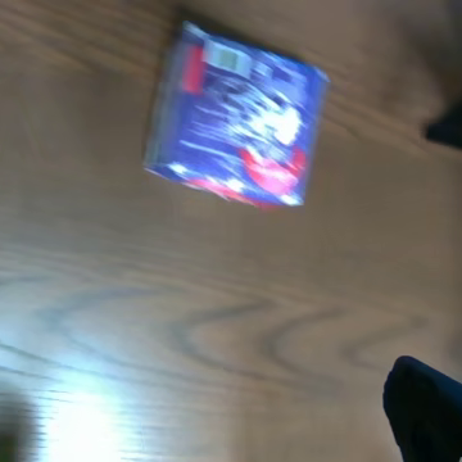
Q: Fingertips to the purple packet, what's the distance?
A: About 28.3 centimetres
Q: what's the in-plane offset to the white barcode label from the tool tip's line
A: 3.3 centimetres to the right, 5.0 centimetres up
